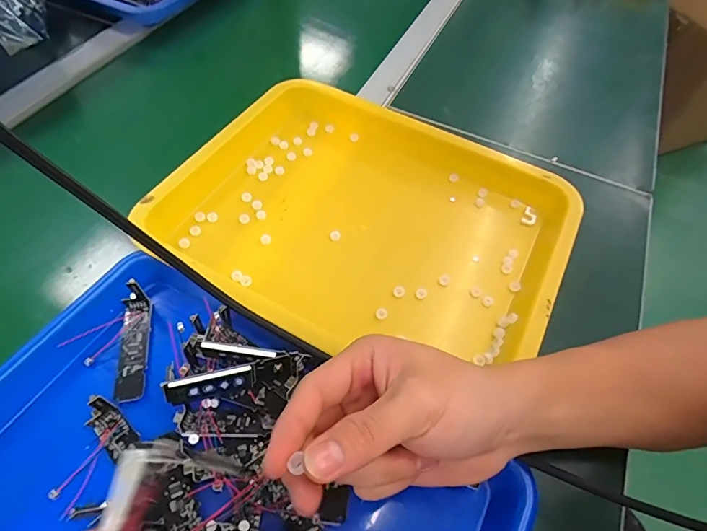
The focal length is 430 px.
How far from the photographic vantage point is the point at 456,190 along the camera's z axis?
0.427 m

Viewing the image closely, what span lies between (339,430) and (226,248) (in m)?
0.231

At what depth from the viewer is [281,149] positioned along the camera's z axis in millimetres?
443

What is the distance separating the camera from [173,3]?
1.939 ft

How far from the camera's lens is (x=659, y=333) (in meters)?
0.298

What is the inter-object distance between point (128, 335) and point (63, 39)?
0.525 m

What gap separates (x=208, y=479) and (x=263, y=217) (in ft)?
0.714

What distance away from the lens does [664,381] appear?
0.266m

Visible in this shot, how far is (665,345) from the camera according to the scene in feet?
0.943

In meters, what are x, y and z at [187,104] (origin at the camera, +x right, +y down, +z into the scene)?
(-0.264, -0.257, 0.689)

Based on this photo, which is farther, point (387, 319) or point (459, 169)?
point (459, 169)

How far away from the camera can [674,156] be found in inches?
63.72

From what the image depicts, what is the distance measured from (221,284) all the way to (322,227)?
109 millimetres

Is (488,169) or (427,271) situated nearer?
(427,271)

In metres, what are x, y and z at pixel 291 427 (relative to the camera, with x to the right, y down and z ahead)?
(-0.027, 0.071, 0.189)

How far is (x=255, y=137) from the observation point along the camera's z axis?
442 millimetres

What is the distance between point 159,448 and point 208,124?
674 mm

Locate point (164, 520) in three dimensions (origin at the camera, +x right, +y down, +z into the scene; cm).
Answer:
(-10.7, 14.5, 24.5)

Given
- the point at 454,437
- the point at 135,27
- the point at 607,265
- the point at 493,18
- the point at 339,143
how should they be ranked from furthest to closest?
the point at 493,18
the point at 135,27
the point at 607,265
the point at 339,143
the point at 454,437

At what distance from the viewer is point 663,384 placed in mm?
264

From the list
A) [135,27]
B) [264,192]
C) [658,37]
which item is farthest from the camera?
[658,37]

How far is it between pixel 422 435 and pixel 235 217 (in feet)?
0.881

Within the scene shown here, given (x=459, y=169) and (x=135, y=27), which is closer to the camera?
(x=459, y=169)
